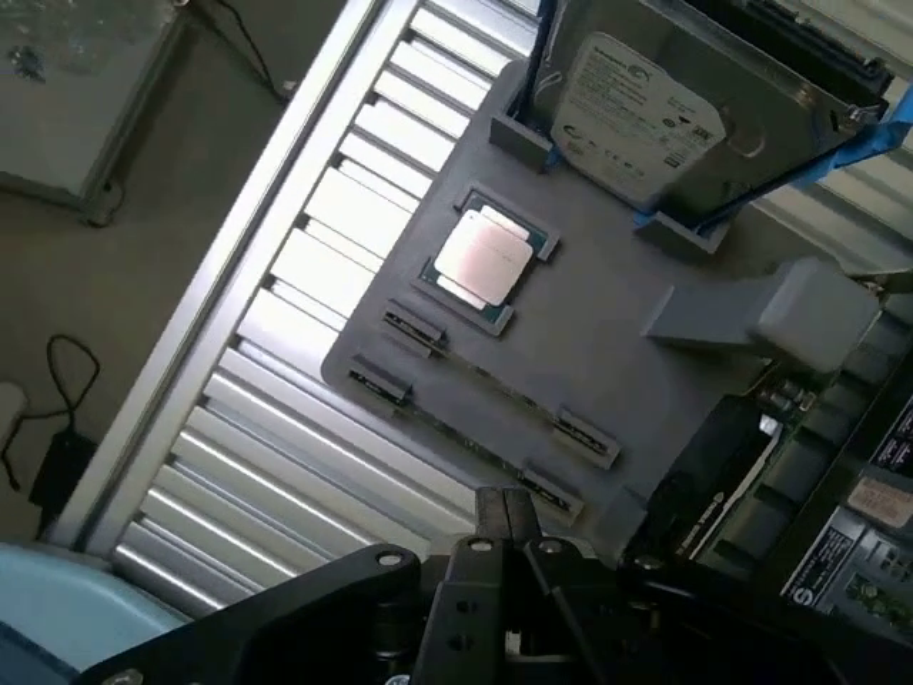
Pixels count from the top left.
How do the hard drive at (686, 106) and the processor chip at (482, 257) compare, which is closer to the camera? hard drive
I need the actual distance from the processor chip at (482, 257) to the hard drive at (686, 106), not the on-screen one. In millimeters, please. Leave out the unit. 127
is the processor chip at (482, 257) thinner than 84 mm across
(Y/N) Y.
